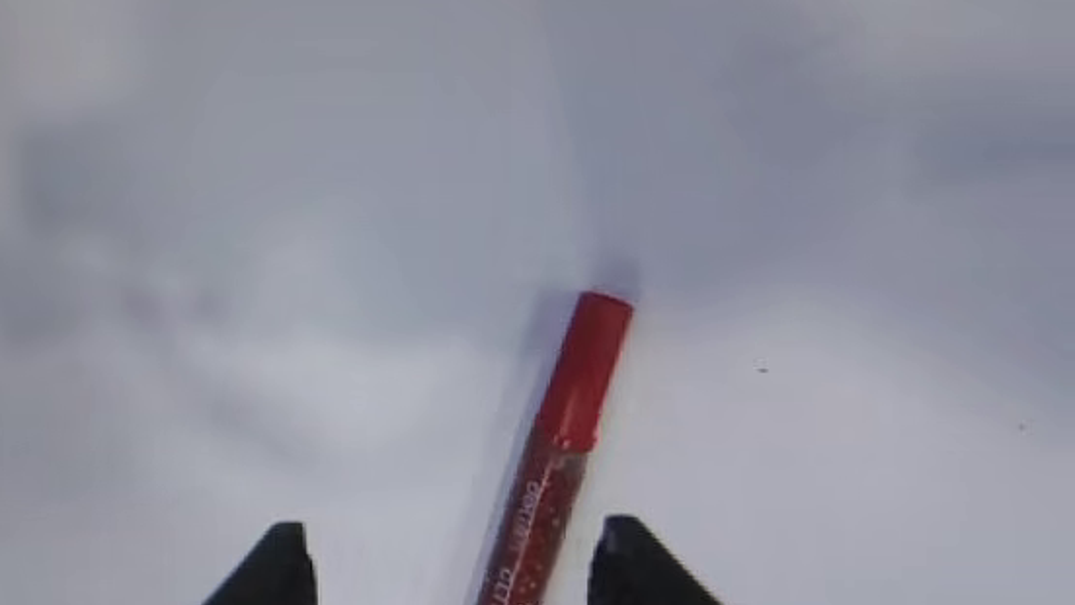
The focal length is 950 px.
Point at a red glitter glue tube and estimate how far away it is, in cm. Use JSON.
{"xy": [560, 440], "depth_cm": 19.9}
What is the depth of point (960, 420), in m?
0.20
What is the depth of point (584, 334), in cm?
19.5
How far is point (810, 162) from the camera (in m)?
0.19
